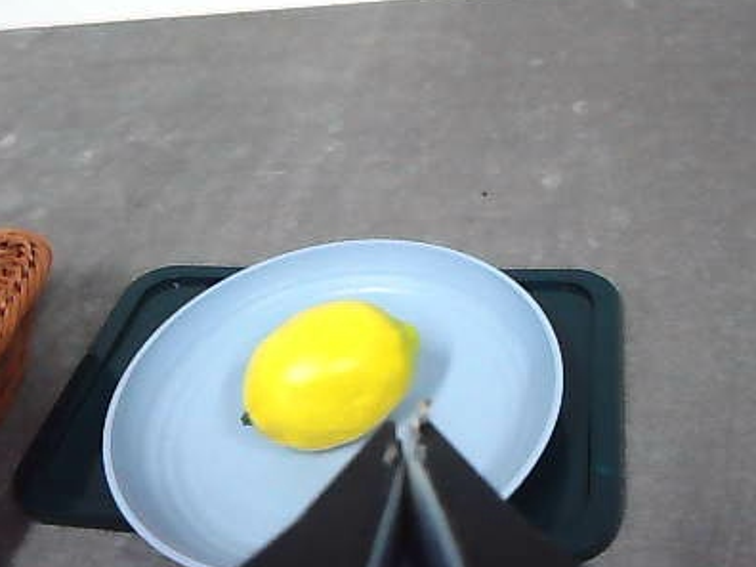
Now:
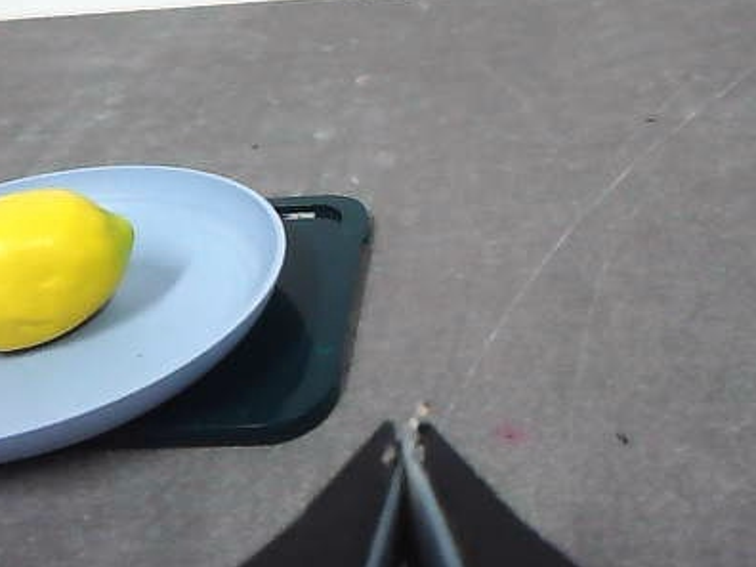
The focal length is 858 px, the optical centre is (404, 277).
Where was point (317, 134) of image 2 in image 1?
[545, 180]
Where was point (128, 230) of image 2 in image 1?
[416, 338]
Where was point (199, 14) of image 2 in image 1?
[396, 10]
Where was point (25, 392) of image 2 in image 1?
hidden
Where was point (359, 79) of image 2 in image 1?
[576, 106]
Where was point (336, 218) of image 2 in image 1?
[587, 299]
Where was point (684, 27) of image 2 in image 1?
out of view
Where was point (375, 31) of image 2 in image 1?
[582, 39]
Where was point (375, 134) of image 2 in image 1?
[604, 183]
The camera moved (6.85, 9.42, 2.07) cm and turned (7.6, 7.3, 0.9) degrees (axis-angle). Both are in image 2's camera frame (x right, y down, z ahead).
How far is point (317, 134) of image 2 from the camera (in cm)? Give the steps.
Same point in image 1: (545, 180)
Lens distortion: small
With the camera's turn undone = (545, 180) rotated by (-7.6, -7.3, -0.9) degrees = (433, 294)
Disparity in y = 294 − 134 = 160 px
Pixels from centre = 294 − 277 = 17 px
Depth = (focal length × move down − pixels from centre × move ahead) ÷ disparity = (858 × 9.42 − 17 × 2.07) ÷ 160 = (8082.36 − 35.19) ÷ 160 = 8047.17 ÷ 160 = 50.3 cm
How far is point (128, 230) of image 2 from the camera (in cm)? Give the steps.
Same point in image 1: (416, 338)
Lens distortion: small
With the camera's turn undone = (416, 338) rotated by (-7.6, -7.3, -0.9) degrees = (307, 456)
Disparity in y = 456 − 230 = 226 px
Pixels from centre = 456 − 277 = 179 px
Depth = (focal length × move down − pixels from centre × move ahead) ÷ disparity = (858 × 9.42 − 179 × 2.07) ÷ 226 = (8082.36 − 370.53) ÷ 226 = 7711.83 ÷ 226 = 34.1 cm
